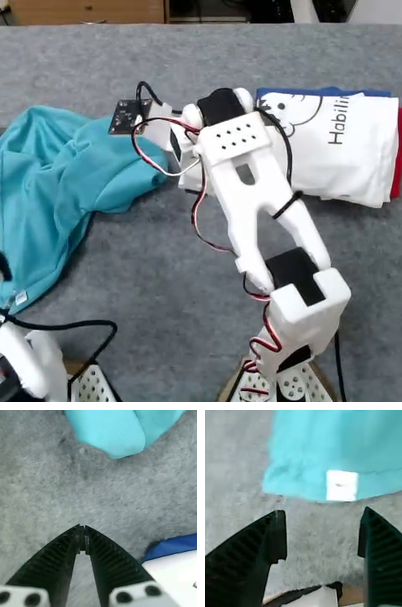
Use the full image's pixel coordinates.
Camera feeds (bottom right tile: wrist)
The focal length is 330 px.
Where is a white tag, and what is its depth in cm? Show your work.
Position in the image: (342, 485)
Opposite edges: (327, 485), (357, 485)
Apparent size = 357 - 327 = 30 px
Real size ≈ 1.7 cm
Depth = focal length · real size / apparent size = 330 · 1.7 / 30 = 18.7 cm
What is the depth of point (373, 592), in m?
0.09
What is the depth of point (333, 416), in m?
0.18
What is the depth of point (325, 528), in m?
0.20
